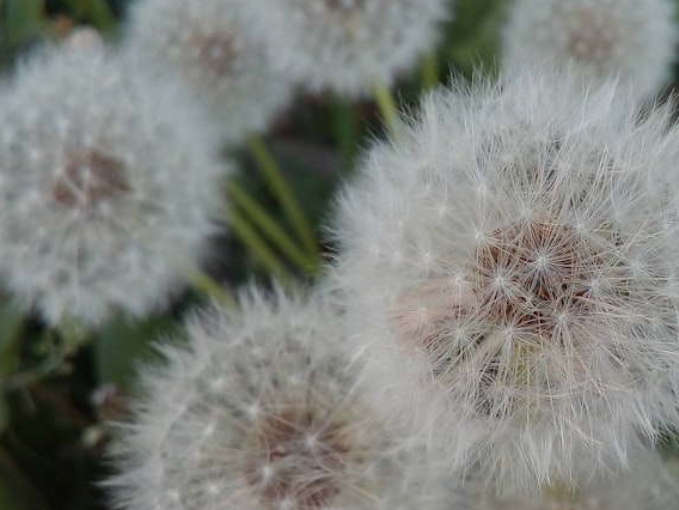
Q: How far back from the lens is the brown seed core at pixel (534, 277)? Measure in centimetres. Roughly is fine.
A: 14cm
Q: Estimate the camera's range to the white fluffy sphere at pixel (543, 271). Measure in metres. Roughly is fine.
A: 0.14m
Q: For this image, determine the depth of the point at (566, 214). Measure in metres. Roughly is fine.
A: 0.14m
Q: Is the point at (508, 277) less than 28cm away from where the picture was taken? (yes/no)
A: yes
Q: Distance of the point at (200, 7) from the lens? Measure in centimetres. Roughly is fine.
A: 19cm
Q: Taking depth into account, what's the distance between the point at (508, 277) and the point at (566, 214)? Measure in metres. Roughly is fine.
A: 0.01m
